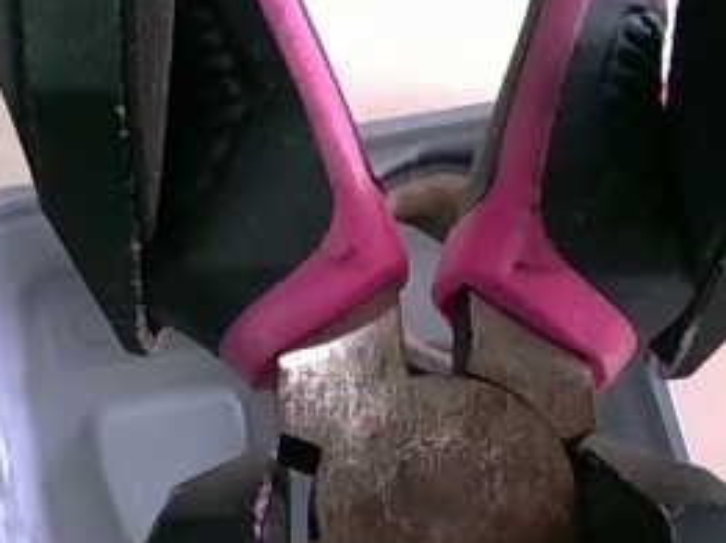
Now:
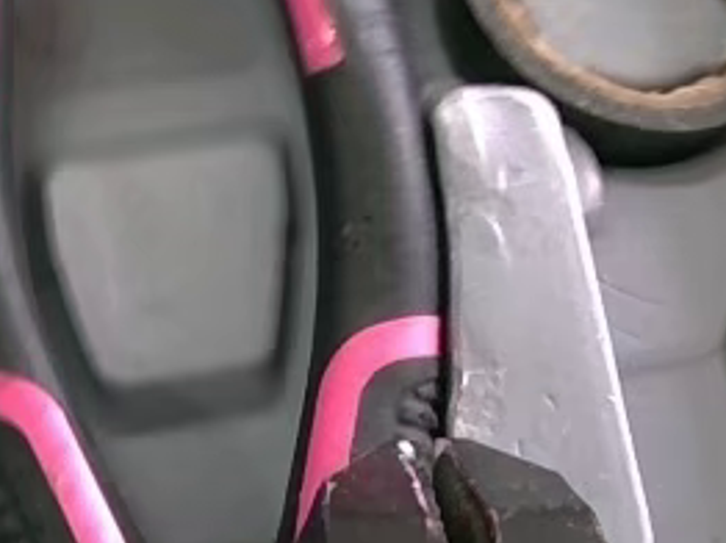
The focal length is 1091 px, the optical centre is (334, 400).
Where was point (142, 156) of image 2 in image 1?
[155, 410]
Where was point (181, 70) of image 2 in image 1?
[178, 353]
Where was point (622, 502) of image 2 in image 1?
out of view
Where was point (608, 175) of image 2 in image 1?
hidden
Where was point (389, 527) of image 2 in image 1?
on the gripper
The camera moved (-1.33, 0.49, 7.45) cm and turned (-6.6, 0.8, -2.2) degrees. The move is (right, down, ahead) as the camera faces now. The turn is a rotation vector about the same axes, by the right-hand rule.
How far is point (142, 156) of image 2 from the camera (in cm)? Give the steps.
Same point in image 1: (155, 410)
Lens distortion: small
Corrected for the turn = (155, 410) rotated by (6.6, -0.8, 2.2) degrees = (140, 277)
Shift in y = 277 - 156 = 121 px
Pixels from centre = 277 - 400 = -123 px
Depth = (focal length * move down - pixels from centre * move ahead) / shift = (1091 * 0.49 - (-123) * 7.45) / 121 = (534.59 - (-916.35)) / 121 = 1450.94 / 121 = 12.0 cm
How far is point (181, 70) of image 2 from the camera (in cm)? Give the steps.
Same point in image 1: (178, 353)
Lens distortion: small
Corrected for the turn = (178, 353) rotated by (6.6, -0.8, 2.2) degrees = (165, 219)
Shift in y = 219 - 70 = 149 px
Pixels from centre = 219 - 400 = -181 px
Depth = (focal length * move down - pixels from centre * move ahead) / shift = (1091 * 0.49 - (-181) * 7.45) / 149 = (534.59 - (-1348.45)) / 149 = 1883.04 / 149 = 12.6 cm
